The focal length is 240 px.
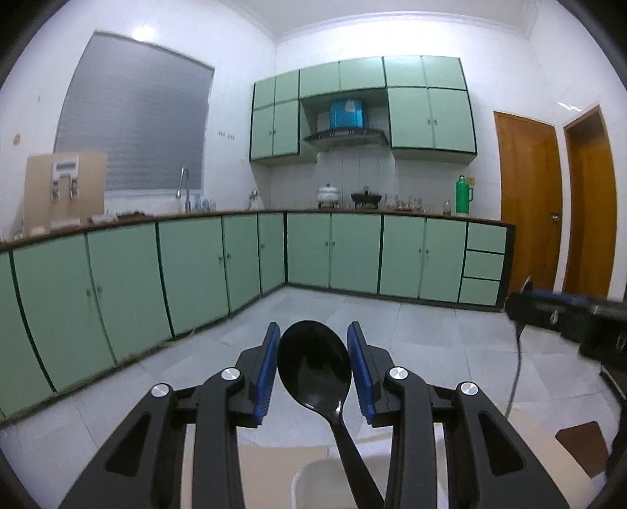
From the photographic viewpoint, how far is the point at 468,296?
1.734 metres

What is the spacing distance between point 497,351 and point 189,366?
1831mm

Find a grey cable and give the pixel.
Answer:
(519, 369)

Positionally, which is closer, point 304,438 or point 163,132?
point 304,438

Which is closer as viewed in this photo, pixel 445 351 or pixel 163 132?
pixel 445 351

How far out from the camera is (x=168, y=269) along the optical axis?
1.207 m

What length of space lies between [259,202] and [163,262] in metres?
1.644

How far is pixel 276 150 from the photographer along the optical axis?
2.320 metres

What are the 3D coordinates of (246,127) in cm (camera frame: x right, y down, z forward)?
(-75.5, -157.4, 232.4)

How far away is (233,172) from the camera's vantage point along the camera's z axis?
7.485 feet

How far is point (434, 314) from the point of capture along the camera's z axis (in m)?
1.738

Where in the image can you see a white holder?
[310,486]

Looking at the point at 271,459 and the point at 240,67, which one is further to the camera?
the point at 240,67

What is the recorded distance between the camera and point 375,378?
8.2cm

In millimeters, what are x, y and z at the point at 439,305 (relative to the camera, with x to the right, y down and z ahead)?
(1097, 347, 1874)

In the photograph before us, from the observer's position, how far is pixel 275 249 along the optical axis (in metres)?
2.231

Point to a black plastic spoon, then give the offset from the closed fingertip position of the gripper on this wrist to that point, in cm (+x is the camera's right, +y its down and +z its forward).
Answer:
(314, 368), offset (0.1, 1.7, -1.8)

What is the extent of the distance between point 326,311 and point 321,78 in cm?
228.9

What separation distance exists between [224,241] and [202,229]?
218mm

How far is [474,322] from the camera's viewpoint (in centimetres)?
152.8
